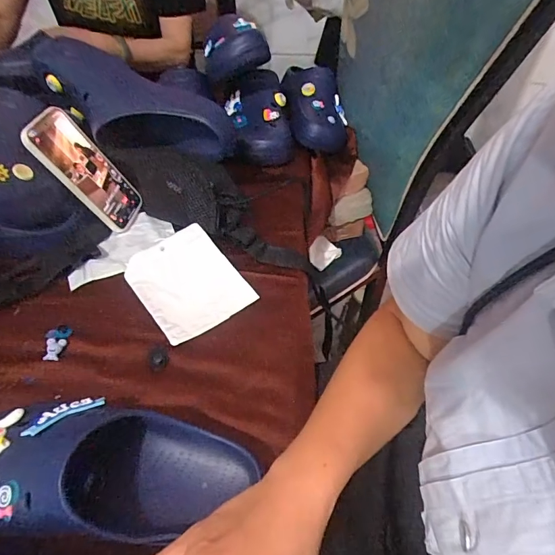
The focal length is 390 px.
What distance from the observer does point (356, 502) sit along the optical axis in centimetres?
35.2

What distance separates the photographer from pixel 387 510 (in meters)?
0.345

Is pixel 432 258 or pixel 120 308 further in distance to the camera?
pixel 120 308

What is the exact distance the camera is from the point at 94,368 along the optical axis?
1.389 feet

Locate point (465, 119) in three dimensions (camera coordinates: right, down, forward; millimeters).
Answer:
(258, -217, 540)

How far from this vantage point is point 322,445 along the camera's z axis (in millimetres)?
300

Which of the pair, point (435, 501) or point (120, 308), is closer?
point (435, 501)

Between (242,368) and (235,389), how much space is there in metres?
0.024

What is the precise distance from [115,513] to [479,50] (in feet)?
2.024

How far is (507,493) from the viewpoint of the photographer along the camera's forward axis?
0.692 feet

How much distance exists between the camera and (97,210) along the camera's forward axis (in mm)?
529

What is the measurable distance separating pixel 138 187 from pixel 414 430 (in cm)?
49.7

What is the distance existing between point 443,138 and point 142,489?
1.895ft

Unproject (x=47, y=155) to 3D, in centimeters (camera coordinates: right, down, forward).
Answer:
(-28.2, -14.9, 48.2)

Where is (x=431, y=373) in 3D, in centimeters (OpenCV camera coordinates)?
(11.1, 7.0, 28.3)

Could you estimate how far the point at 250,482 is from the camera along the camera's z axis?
0.327m

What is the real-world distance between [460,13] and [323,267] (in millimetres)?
417

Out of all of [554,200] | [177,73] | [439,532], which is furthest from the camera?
[177,73]

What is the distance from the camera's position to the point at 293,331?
45.6cm

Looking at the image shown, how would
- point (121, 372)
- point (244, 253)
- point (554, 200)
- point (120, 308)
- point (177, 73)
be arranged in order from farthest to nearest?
point (177, 73) → point (244, 253) → point (120, 308) → point (121, 372) → point (554, 200)

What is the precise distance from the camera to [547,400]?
195 mm

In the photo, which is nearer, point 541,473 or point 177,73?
point 541,473

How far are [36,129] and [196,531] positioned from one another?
469 mm
